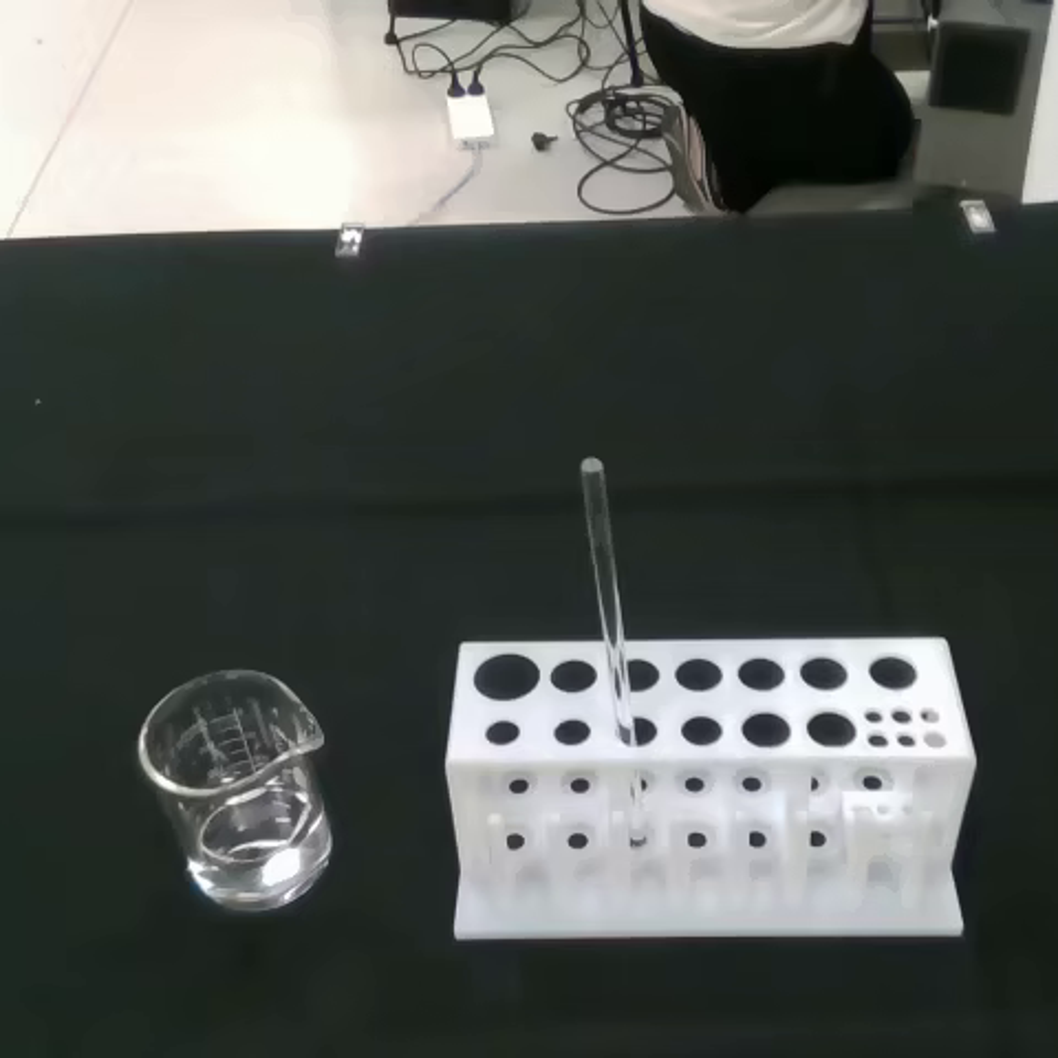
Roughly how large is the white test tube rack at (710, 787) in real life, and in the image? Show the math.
True size ~ 22.7 cm
Opposite edges: (444, 765), (975, 759)
Size in pixels = sqrt((975 - 444)**2 + (765 - 759)**2) = 531 px
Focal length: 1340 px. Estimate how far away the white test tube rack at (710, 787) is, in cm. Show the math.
Depth = focal length * true size / size in pixels = 1340 * 22.7 / 531 = 57.3 cm
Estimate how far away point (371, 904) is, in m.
0.625
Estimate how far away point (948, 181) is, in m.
2.376
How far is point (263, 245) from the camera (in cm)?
105.4
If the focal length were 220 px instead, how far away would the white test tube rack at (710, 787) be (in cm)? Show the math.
Depth = focal length * true size / size in pixels = 220 * 22.7 / 531 = 9.4 cm
